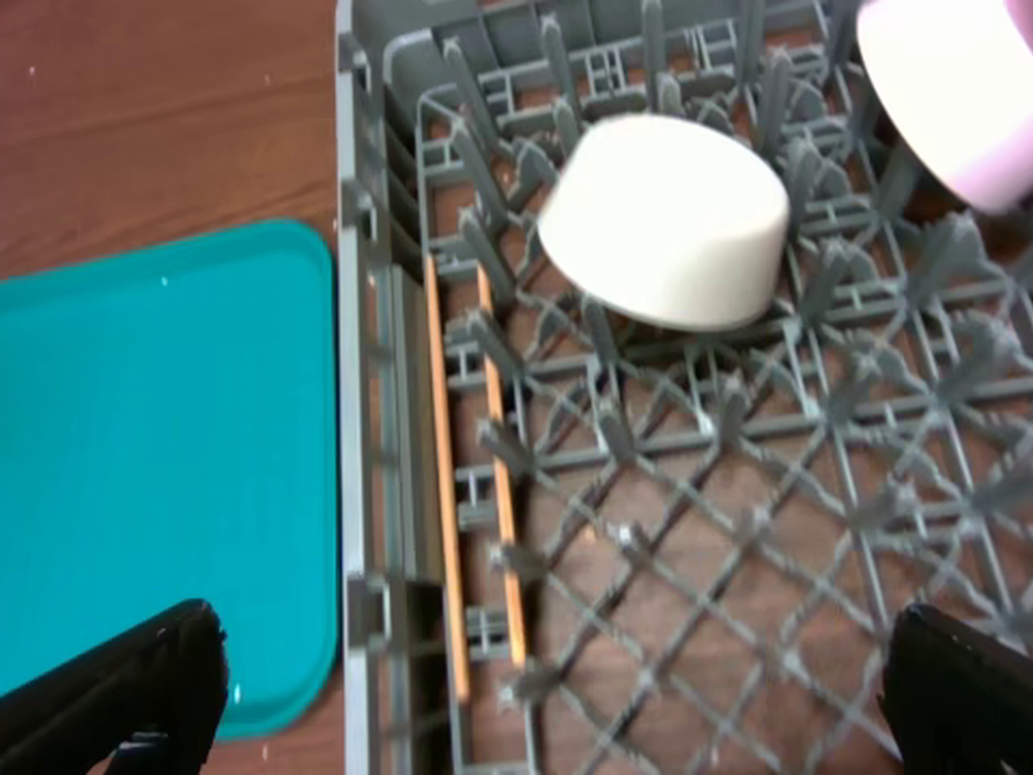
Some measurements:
Q: Would a 0.15 m slot accommodate the white bowl near (x=668, y=205) widthwise? (Y/N)
A: Y
Q: How far apart, point to point, are the dish rack near (x=935, y=444) and the pale pink dish near (x=978, y=65)?
A: About 0.167 m
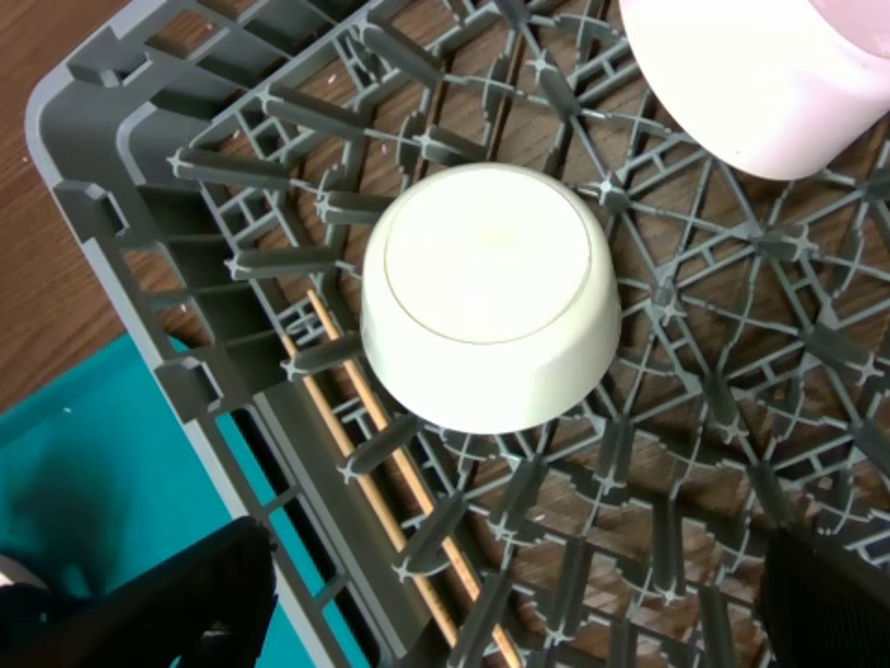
Q: How far apart, point to point, are the grey rack near (x=227, y=164) and the white bowl near (x=490, y=303)?
A: About 0.163 m
